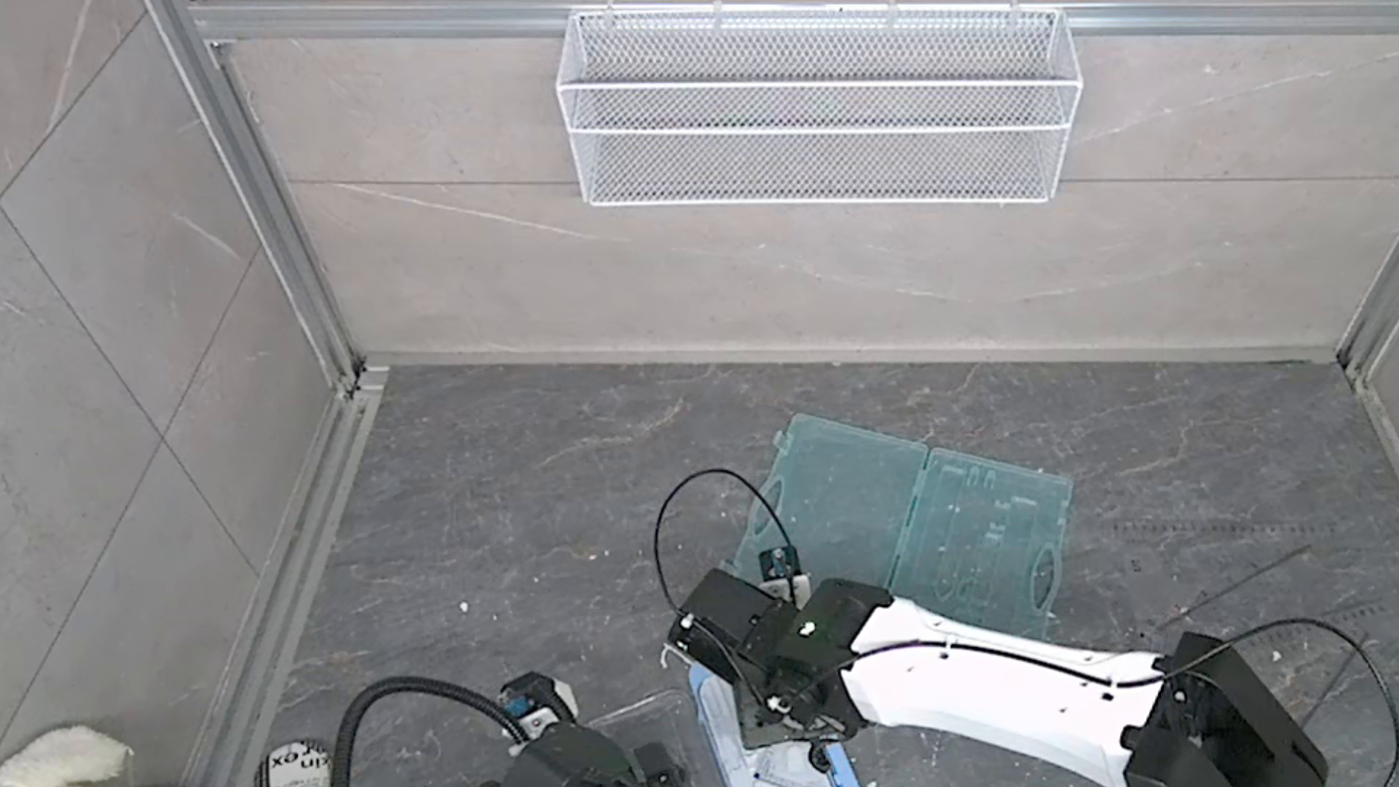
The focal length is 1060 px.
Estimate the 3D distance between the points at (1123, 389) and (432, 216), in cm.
77.9
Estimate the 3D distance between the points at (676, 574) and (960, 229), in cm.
46.8
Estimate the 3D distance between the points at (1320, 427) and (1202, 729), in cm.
71.9
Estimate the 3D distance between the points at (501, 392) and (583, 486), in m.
0.177
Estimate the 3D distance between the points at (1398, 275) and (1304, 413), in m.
0.177
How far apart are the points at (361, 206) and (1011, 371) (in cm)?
72.9
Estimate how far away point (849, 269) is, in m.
1.172
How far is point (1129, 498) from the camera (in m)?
1.107
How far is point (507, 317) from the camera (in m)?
1.235
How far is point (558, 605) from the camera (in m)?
1.032
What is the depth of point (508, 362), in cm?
124.5
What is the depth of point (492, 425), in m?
1.175
